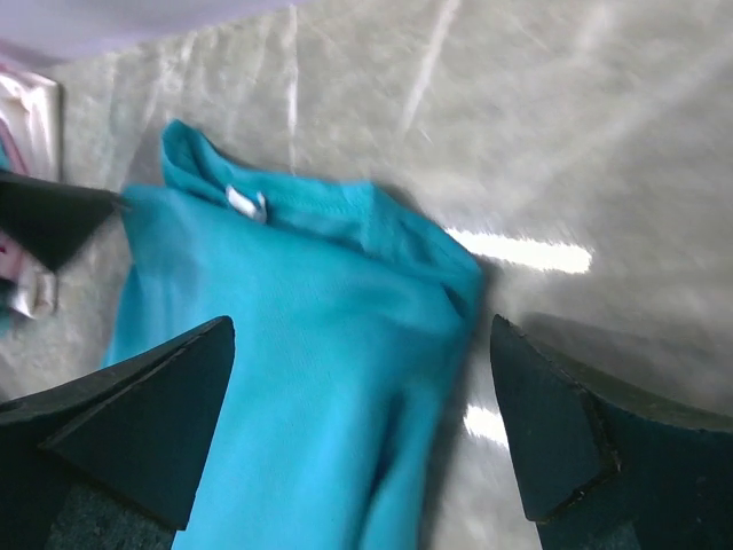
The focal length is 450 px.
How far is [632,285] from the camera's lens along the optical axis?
13.2 centimetres

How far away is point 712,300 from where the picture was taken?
121 mm

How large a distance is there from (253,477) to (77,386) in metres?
0.125

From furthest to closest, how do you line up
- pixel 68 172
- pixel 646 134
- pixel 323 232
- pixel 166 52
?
pixel 68 172, pixel 166 52, pixel 323 232, pixel 646 134

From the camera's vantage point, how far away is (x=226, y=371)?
143 mm

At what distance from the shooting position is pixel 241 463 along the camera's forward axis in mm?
200

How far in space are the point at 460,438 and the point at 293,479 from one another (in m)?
0.070

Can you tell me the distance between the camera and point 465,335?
0.160 m

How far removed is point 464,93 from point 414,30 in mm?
35

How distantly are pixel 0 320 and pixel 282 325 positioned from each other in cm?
41.3

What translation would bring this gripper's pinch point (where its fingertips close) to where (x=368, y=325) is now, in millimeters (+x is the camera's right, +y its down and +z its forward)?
(3, 1, 19)

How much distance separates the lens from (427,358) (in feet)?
0.527

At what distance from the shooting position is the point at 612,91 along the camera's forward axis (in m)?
0.133

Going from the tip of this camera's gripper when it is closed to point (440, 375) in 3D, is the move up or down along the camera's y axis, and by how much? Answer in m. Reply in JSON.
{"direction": "down", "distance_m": 0.018}

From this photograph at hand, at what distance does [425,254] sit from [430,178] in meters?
0.029

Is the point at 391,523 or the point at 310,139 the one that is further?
the point at 310,139

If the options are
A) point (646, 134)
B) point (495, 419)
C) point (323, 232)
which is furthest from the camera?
point (323, 232)

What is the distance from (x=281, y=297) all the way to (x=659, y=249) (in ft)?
0.457

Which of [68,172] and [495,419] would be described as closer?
[495,419]

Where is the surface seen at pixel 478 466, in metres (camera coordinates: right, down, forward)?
(0.038, 0.071, 0.164)

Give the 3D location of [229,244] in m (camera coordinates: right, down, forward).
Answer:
(-0.069, -0.013, 0.213)

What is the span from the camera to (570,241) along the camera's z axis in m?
0.142

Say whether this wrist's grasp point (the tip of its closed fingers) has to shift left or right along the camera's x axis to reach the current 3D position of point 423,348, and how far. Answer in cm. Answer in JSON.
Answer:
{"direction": "right", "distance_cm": 2.2}

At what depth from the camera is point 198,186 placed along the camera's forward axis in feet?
0.794

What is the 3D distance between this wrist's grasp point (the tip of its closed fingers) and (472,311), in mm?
40

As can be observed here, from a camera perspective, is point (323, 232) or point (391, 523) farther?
point (323, 232)

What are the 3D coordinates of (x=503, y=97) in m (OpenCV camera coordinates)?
(0.044, -0.059, 0.153)
